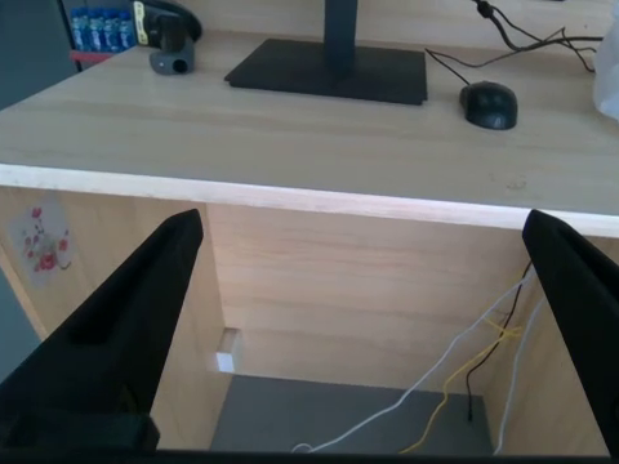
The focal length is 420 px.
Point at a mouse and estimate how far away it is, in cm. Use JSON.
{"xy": [488, 98], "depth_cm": 40.7}
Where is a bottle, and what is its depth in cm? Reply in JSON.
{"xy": [96, 25], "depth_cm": 151.0}
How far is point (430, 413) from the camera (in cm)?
111.0
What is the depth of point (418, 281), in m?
0.94
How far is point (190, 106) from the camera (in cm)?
39.4
